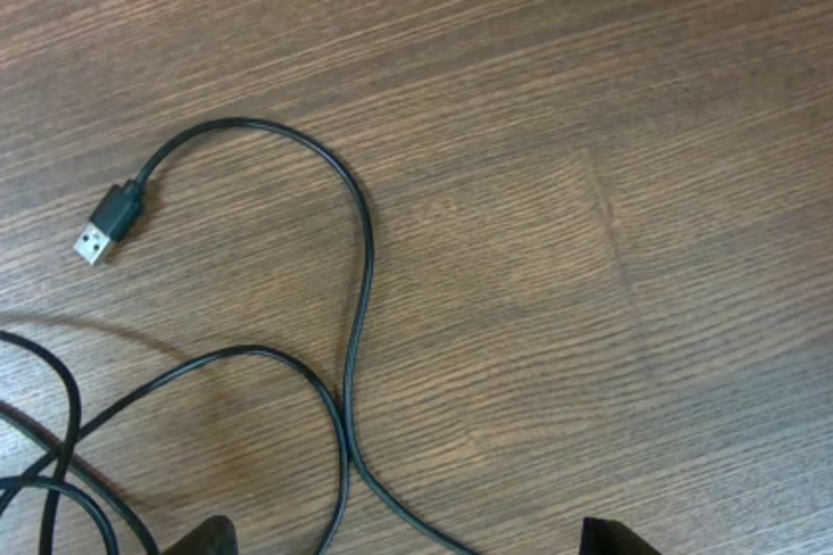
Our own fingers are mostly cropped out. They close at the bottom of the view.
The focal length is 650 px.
Seen from the wrist camera, the USB plug at 118,213 is offset from the fingertips by 11.2 cm to the left.
From the hand camera's perspective, the USB plug at 118,213 is offset from the gripper centerline by 0.7 cm up.
The approach-axis offset between the TCP and the USB plug at 118,213 is 15.8 cm.
